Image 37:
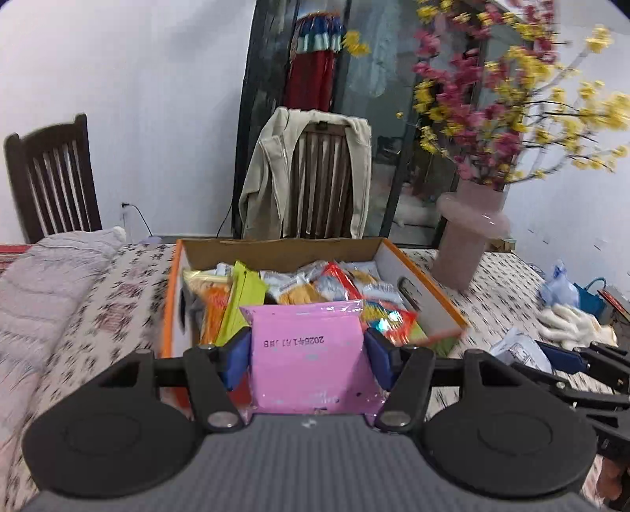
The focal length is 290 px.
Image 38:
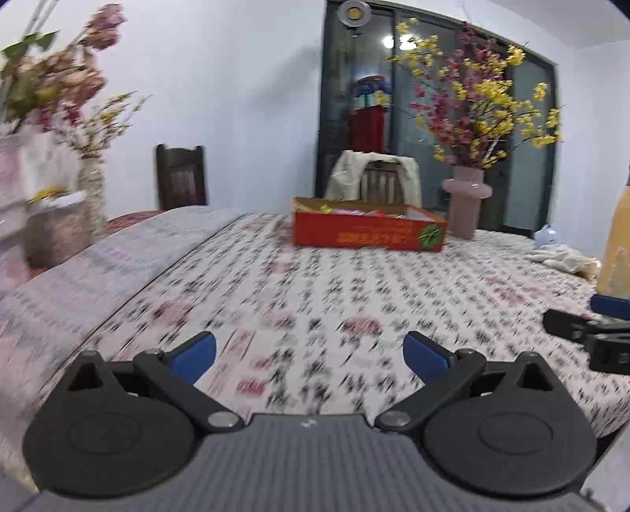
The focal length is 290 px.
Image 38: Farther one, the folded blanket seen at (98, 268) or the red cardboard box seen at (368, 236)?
Looks like the red cardboard box.
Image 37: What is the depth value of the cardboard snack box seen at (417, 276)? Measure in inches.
Approximately 15.2 in.
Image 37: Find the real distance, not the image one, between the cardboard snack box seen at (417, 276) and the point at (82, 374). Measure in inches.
About 17.1 in.
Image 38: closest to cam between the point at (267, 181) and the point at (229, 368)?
Pretty sure it's the point at (229, 368).
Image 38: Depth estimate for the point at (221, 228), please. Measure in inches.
Maybe 25.4 in.
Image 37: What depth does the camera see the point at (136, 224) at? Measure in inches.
The depth is 53.8 in.
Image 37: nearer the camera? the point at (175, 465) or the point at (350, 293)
The point at (175, 465) is closest.
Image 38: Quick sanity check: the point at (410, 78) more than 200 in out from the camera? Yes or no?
no
